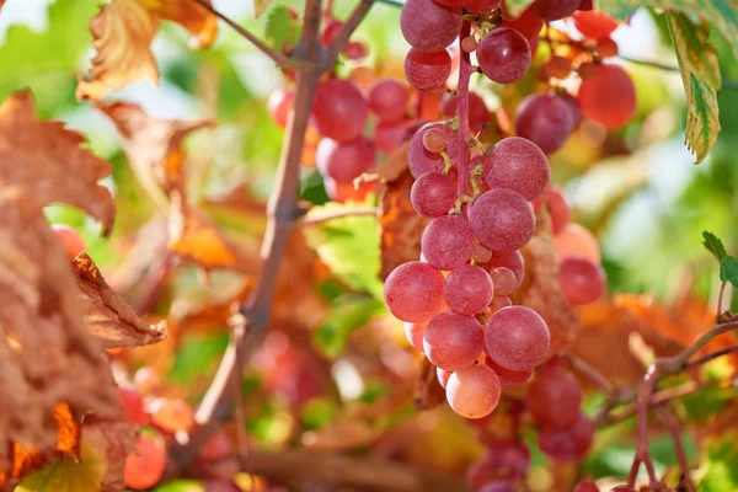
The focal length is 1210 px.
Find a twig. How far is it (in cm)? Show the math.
Pixel: (340, 215)
Endpoints: (301, 224), (378, 209)
Apparent span = √((378 − 301)² + (224 − 209)²) = 78 px
Actual span ≈ 3.0 cm
Depth = focal length × actual span ÷ apparent span = 1210 × 3.0 ÷ 78 = 46.5 cm
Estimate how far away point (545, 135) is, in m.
0.41
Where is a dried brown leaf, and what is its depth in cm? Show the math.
Pixel: (111, 310)
Endpoints: (71, 262), (142, 345)
Apparent span = √((142 − 71)² + (345 − 262)²) = 109 px
Actual span ≈ 3.2 cm
Depth = focal length × actual span ÷ apparent span = 1210 × 3.2 ÷ 109 = 35.5 cm
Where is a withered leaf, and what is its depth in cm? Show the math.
Pixel: (547, 287)
Endpoints: (538, 214), (562, 351)
Apparent span = √((562 − 538)² + (351 − 214)²) = 139 px
Actual span ≈ 4.7 cm
Depth = focal length × actual span ÷ apparent span = 1210 × 4.7 ÷ 139 = 40.9 cm
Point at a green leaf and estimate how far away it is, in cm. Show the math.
Pixel: (698, 81)
Endpoints: (685, 15), (704, 159)
Apparent span = √((704 − 685)² + (159 − 15)²) = 145 px
Actual span ≈ 4.2 cm
Depth = focal length × actual span ÷ apparent span = 1210 × 4.2 ÷ 145 = 35.0 cm
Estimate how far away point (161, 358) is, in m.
0.60
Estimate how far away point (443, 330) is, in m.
0.34
